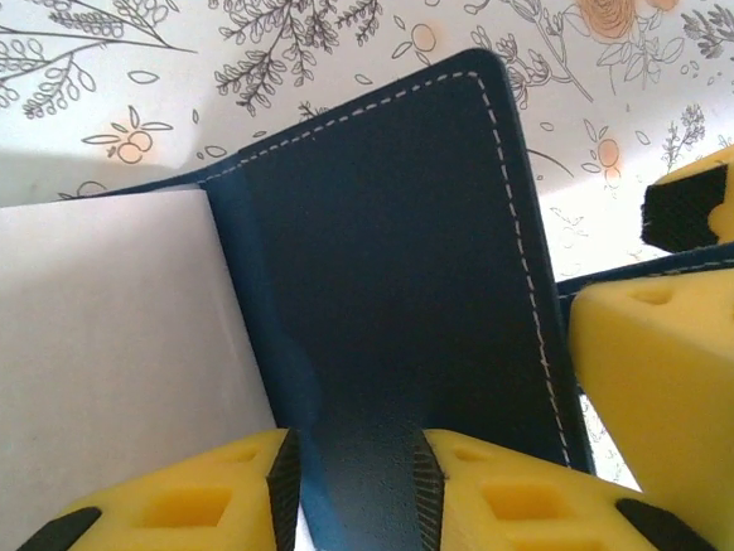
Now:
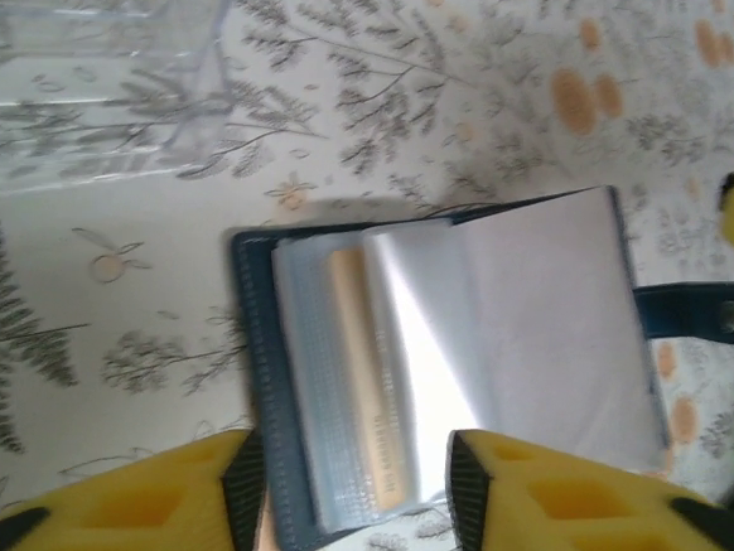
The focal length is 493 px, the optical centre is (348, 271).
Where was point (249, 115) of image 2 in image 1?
[50, 17]
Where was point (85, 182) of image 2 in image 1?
out of view
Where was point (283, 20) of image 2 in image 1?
out of view
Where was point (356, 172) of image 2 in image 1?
[242, 102]
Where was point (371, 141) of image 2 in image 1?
[269, 55]
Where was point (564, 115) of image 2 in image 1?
[587, 10]
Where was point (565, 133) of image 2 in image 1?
[587, 36]
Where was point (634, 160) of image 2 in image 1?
[689, 74]
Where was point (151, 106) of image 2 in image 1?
out of view
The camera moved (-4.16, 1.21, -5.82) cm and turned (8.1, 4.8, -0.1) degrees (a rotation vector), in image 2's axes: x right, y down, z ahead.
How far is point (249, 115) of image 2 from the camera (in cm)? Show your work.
Same point in image 1: (50, 17)
Lens distortion: small
Without the rotation = (50, 17) rotated by (-8.1, -4.8, 0.1) degrees = (12, 88)
Shift in x = 12 - 249 = -237 px
Pixels from centre = 12 - 348 = -336 px
Depth = (focal length * move right - pixels from centre * move ahead) / shift = (493 * (-4.16) - (-336) * (-5.82)) / (-237) = (-2050.88 - 1955.52) / (-237) = -4006.4 / (-237) = 16.9 cm
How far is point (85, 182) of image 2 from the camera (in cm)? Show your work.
Same point in image 1: out of view, so can't triangulate
Depth ≈ 13.8 cm
